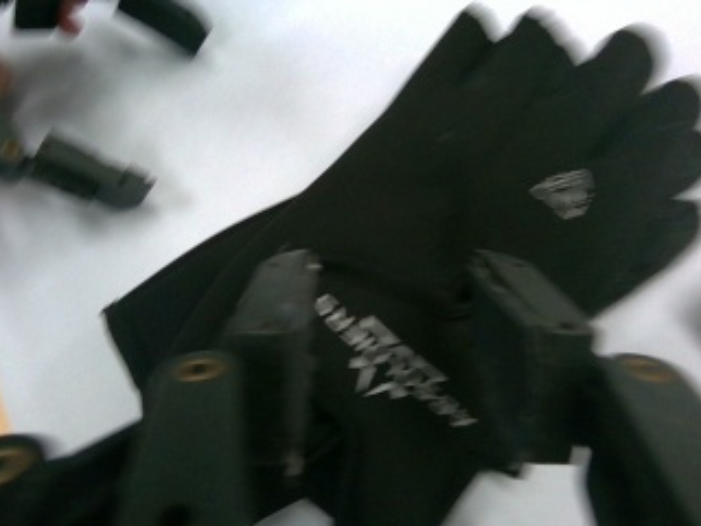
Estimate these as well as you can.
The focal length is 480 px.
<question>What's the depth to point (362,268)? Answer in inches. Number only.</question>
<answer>6.6</answer>
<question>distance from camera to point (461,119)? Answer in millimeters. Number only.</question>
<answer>188</answer>
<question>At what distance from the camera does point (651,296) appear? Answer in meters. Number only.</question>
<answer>0.161</answer>
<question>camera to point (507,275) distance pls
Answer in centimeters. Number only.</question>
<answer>9.2</answer>
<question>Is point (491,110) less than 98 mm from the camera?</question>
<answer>no</answer>
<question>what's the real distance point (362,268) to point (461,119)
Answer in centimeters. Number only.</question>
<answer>7.4</answer>
